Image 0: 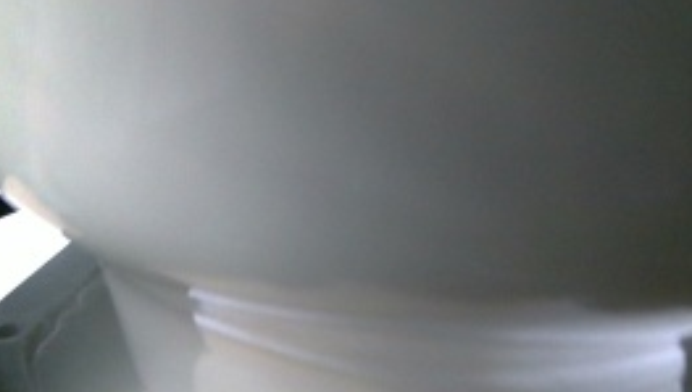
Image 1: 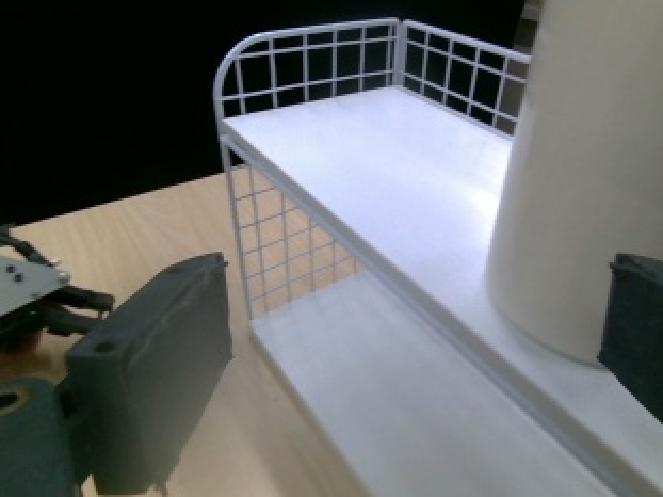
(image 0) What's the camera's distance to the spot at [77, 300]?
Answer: 0.071 m
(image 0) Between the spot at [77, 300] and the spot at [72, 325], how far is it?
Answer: 0.003 m
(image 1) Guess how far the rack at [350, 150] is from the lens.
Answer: 0.285 m
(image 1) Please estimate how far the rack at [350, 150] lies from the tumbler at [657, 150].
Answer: 0.196 m
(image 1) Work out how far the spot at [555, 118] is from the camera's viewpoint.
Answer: 0.123 m
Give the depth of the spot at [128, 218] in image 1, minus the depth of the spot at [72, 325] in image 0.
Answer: 0.526 m
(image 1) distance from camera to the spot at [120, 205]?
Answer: 0.622 m
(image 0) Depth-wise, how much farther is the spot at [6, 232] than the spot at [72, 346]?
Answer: 0.203 m
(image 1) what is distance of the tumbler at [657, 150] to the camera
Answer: 0.105 m
